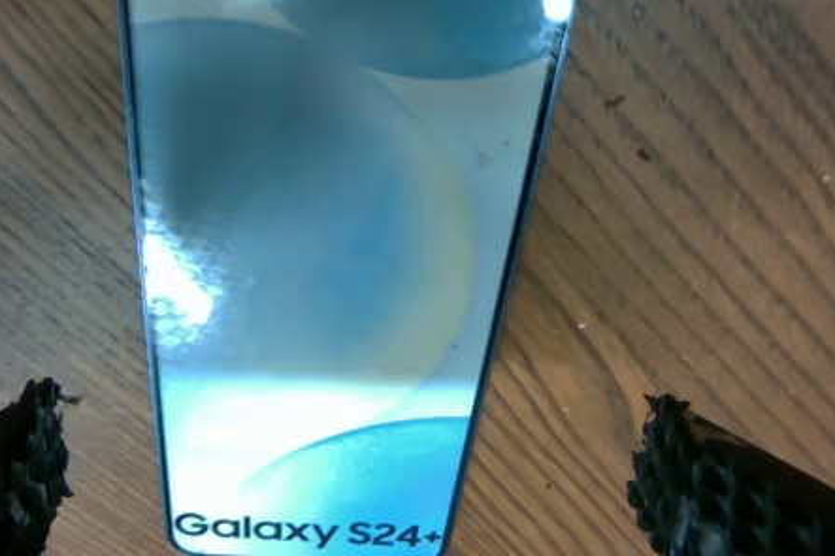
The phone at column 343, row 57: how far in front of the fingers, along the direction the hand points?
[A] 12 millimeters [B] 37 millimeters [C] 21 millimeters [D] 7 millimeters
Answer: [B] 37 millimeters
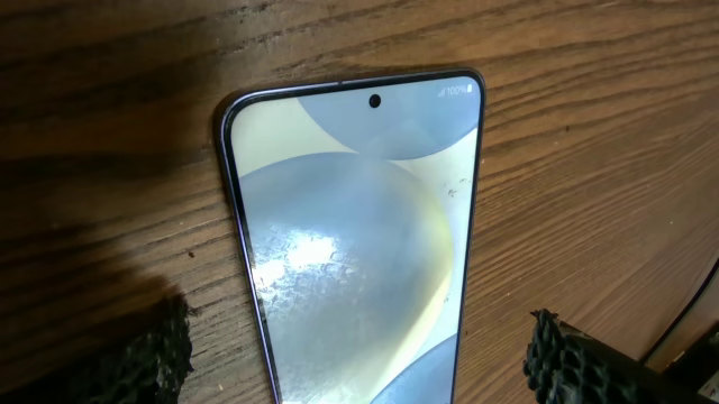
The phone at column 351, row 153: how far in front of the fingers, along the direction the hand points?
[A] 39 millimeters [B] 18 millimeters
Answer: [B] 18 millimeters
